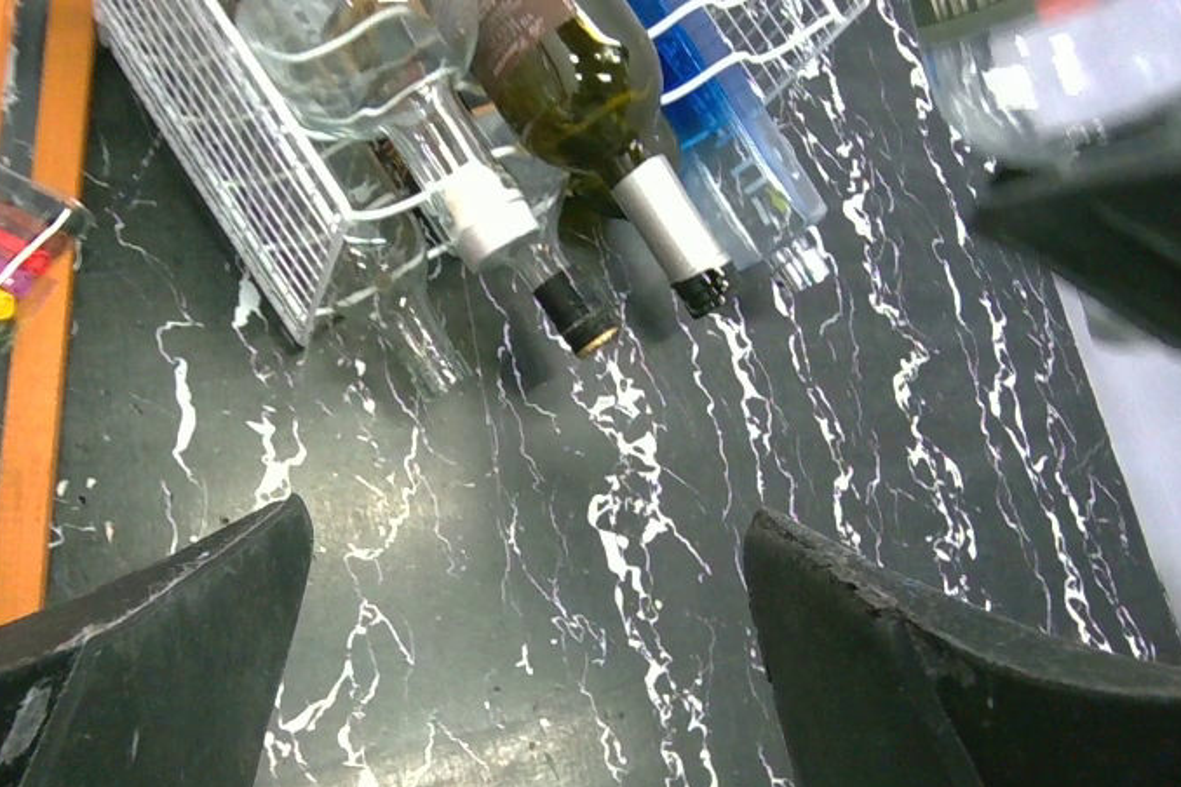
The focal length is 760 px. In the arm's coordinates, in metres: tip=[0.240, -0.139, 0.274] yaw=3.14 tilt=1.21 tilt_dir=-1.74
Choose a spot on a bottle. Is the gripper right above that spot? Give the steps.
Bottle: at (565, 65)
Going straight down, the gripper lands at: (318, 601)
Offset right in the picture ≈ 0.060 m
Offset up in the picture ≈ 0.212 m
Picture right, in the arm's axes = (cos(yaw), sin(yaw)) = (cos(3.14), sin(3.14)) = (-1.000, 0.002)
Picture up, in the arm's axes = (-sin(yaw), cos(yaw)) = (-0.002, -1.000)
Move = offset right × picture right + offset up × picture up = 0.060 × (-1.000, 0.002) + 0.212 × (-0.002, -1.000) = (-0.060, -0.212) m
New position = tip + move = (0.240, -0.139) + (-0.060, -0.212) = (0.180, -0.351) m
Length of the move = √((-0.060)² + (-0.212)²) = 0.220 m
Lined up (within 0.02 m)? 0.220 ≥ 0.02, so no
